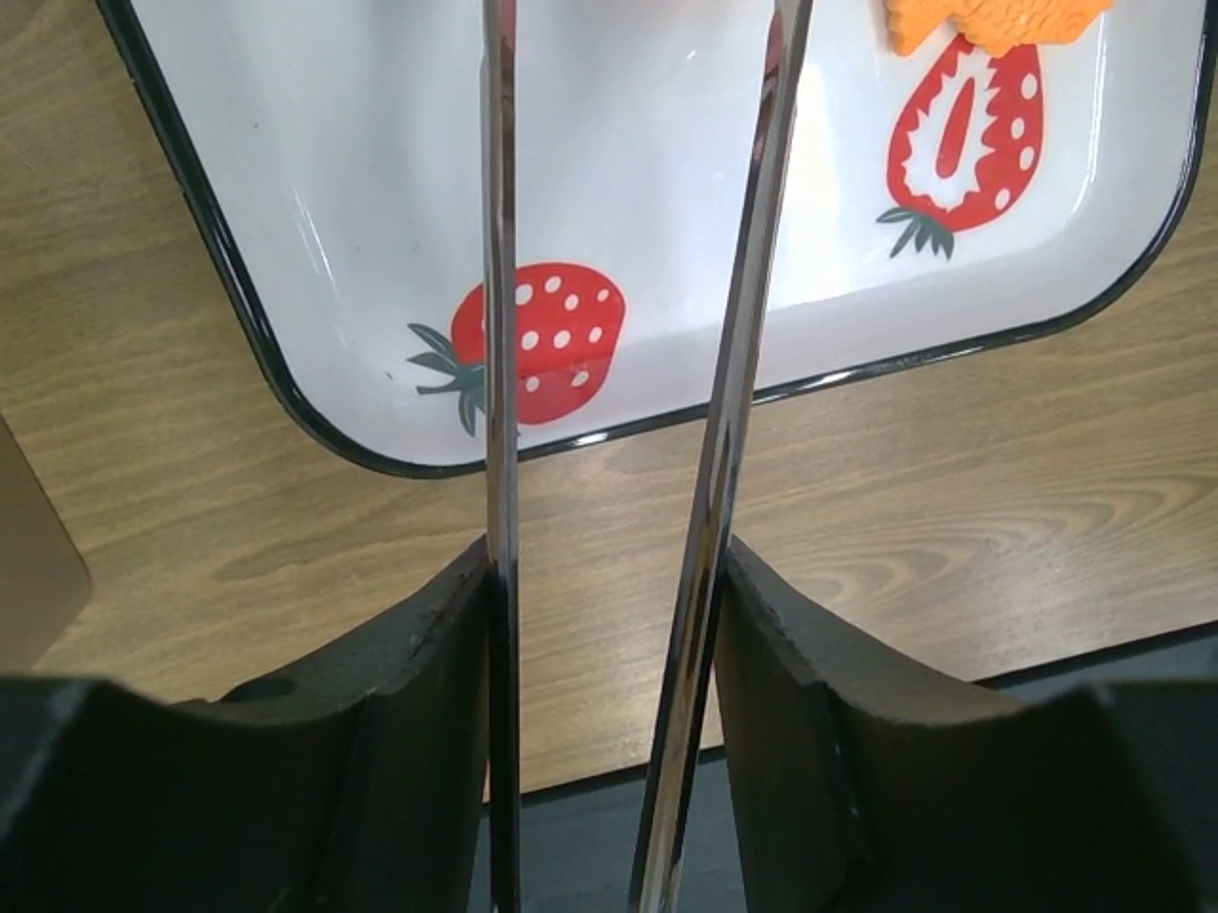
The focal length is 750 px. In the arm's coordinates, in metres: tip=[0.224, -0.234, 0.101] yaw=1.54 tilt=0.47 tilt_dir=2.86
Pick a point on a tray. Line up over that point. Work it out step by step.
Tray: pixel (979, 200)
Where the gripper would land: (575, 412)
Gap right in the image ≈ 0.122 m
Gap up in the image ≈ 0.057 m
Image right, in the arm's axes = (cos(yaw), sin(yaw)) = (cos(1.54), sin(1.54)) = (0.031, 1.000)
Image up, in the arm's axes = (-sin(yaw), cos(yaw)) = (-1.000, 0.031)
Move = gap right × image right + gap up × image up = 0.122 × (0.031, 1.000) + 0.057 × (-1.000, 0.031) = (-0.053, 0.124) m
Goal = tip + move = (0.224, -0.234) + (-0.053, 0.124) = (0.171, -0.110) m
Distance to move = √((-0.053)² + 0.124²) = 0.135 m
Lined up already (within 0.02 m)? 0.135 ≥ 0.02, so no
